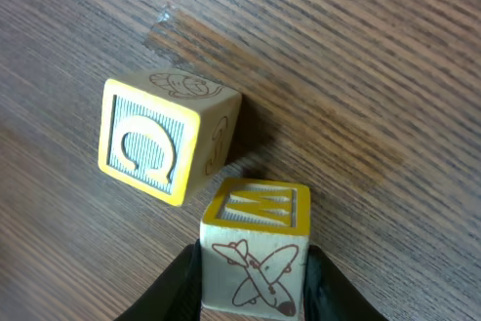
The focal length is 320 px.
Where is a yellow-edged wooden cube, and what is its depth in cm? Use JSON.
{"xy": [255, 224], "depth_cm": 8.7}
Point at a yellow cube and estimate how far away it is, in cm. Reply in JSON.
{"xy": [171, 111], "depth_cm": 7.9}
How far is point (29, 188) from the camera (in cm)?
15.5
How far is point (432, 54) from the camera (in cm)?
8.3
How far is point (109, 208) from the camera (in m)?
0.141
